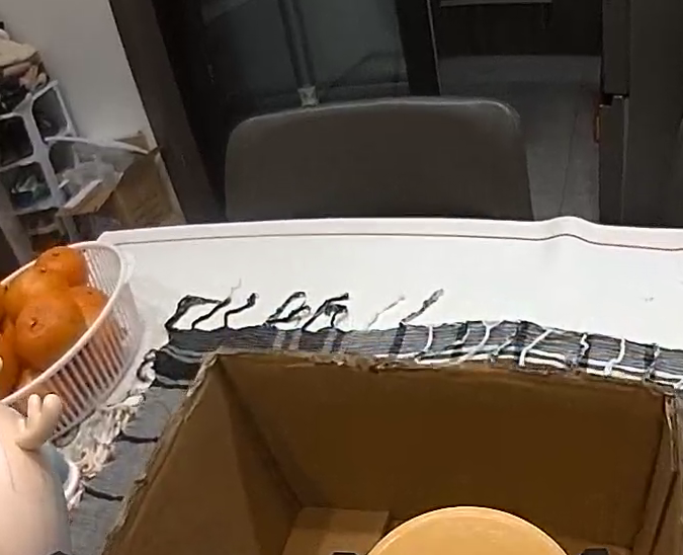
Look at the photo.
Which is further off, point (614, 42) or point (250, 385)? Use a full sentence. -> Given point (614, 42) and point (250, 385), the farther one from the lens is point (614, 42).
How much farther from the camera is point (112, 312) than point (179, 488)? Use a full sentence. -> The depth of point (112, 312) minus the depth of point (179, 488) comes out to 27.8 centimetres.
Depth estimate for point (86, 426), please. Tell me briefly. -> Along the camera's viewing axis, point (86, 426) is 54.2 centimetres out.
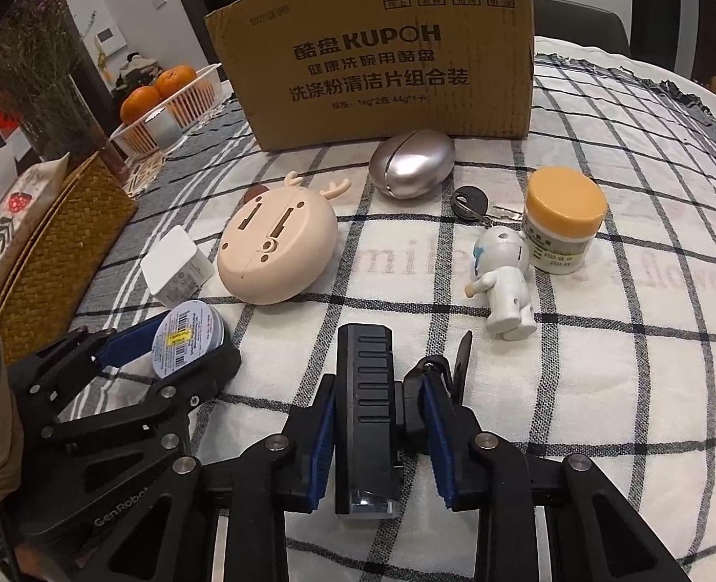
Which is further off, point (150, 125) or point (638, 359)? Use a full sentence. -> Given point (150, 125) and point (638, 359), the farther one from the lens is point (150, 125).
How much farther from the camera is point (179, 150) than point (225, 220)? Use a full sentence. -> The depth of point (179, 150) minus the depth of point (225, 220) comes out to 13.4 centimetres.
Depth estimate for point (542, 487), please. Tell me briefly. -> Along the camera's viewing axis, point (542, 487) is 5.6 centimetres out.
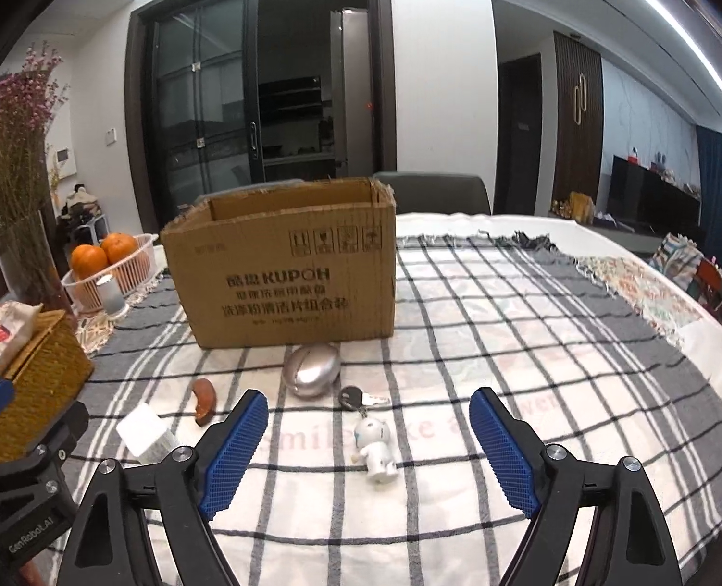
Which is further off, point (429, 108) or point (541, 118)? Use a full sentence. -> Given point (429, 108) and point (541, 118), the farther one from the lens is point (541, 118).
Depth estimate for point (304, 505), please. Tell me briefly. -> Along the camera's viewing axis, point (304, 505) is 16.4 centimetres out.
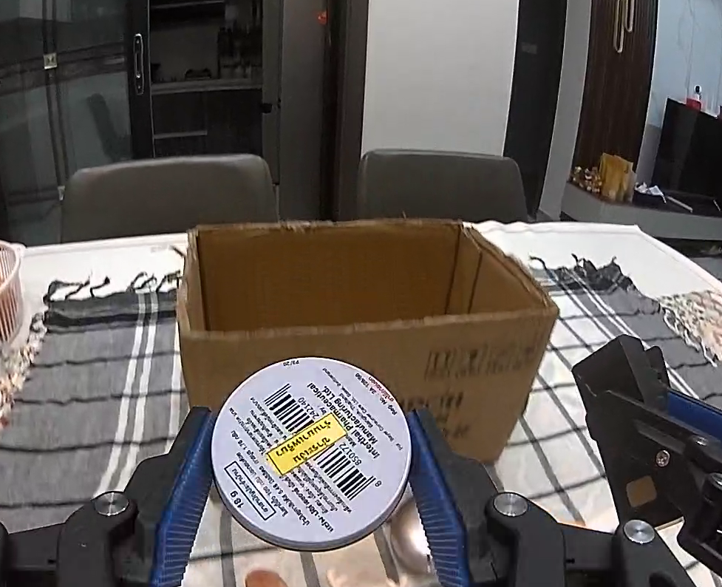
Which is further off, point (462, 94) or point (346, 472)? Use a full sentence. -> Given point (462, 94) and point (346, 472), the farther one from the lens is point (462, 94).
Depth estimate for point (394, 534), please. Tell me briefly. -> Along the camera's viewing axis, point (394, 534) is 26.8 centimetres out.
